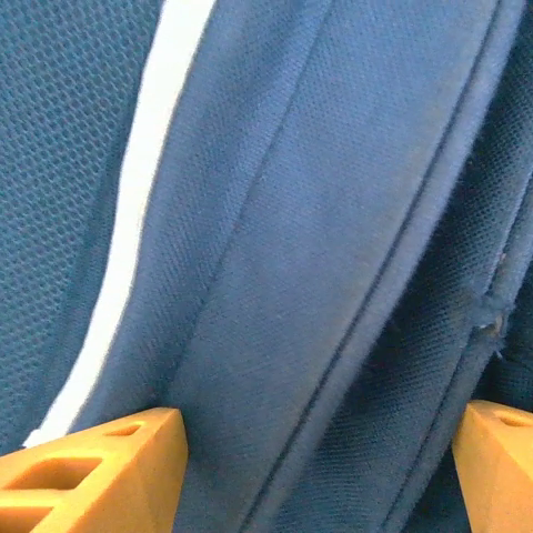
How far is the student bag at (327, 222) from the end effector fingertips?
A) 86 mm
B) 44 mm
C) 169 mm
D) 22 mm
B

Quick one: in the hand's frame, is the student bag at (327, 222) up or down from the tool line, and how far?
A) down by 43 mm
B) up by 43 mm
B

